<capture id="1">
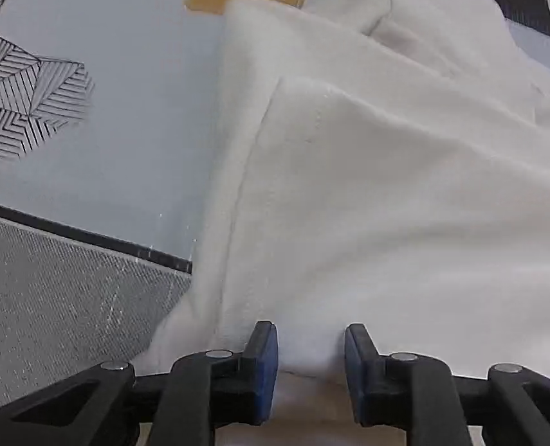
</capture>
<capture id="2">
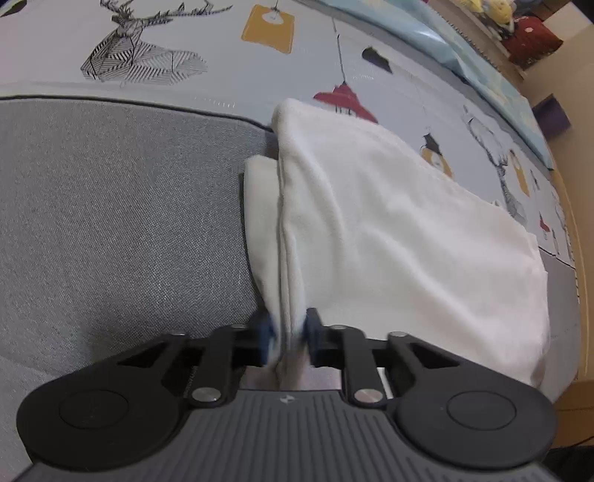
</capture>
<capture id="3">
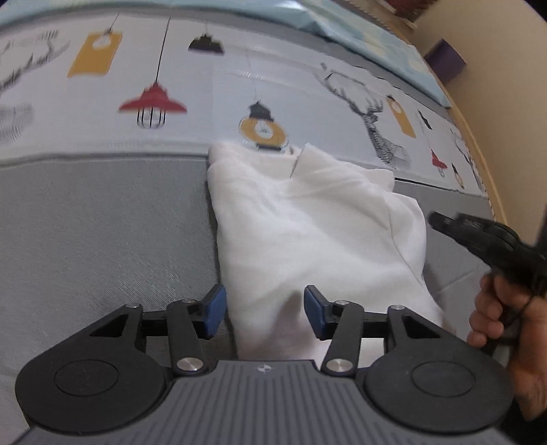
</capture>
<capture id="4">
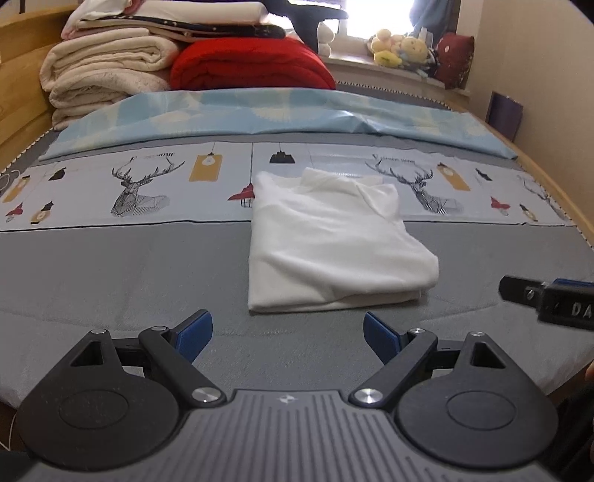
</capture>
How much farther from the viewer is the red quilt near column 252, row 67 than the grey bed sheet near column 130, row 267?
385 millimeters
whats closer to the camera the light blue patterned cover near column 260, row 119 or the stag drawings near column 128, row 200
the stag drawings
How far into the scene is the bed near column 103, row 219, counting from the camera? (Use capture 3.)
179 millimeters
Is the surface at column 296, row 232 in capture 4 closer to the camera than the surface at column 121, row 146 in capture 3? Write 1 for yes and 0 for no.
0
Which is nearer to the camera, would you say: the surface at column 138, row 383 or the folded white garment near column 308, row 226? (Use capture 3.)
the surface at column 138, row 383
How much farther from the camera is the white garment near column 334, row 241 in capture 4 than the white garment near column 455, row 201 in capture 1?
187 millimeters
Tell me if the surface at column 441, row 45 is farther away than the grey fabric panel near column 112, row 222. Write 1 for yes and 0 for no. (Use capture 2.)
1
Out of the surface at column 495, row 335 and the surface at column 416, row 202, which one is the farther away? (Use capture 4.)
the surface at column 416, row 202
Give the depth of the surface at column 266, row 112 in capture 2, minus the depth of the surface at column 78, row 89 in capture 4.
-452 millimeters
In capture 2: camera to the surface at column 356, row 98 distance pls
267 millimeters
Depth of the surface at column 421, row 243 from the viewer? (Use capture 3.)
222 millimeters
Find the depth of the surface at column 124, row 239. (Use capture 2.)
144 millimeters
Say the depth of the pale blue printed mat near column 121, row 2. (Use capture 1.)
224 millimeters
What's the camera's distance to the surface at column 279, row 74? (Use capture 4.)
766 millimeters
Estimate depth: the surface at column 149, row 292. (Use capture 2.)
142 millimeters
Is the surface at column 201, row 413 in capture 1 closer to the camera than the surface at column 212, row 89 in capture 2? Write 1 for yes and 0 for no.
1
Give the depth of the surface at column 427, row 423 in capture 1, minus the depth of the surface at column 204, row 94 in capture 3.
-196 millimeters
